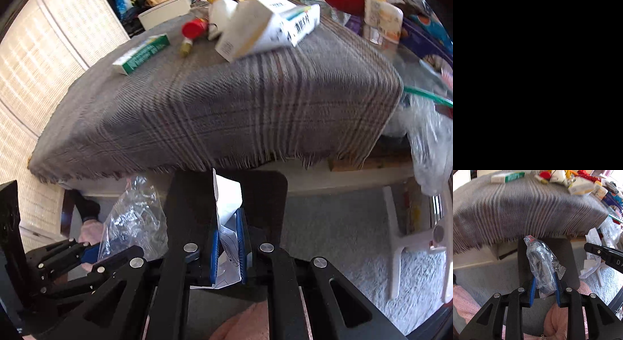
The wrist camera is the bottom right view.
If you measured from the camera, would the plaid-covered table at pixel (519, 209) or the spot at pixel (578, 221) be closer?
the plaid-covered table at pixel (519, 209)
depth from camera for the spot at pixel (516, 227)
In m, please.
0.186 m
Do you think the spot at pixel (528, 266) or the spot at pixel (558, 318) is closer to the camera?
the spot at pixel (528, 266)
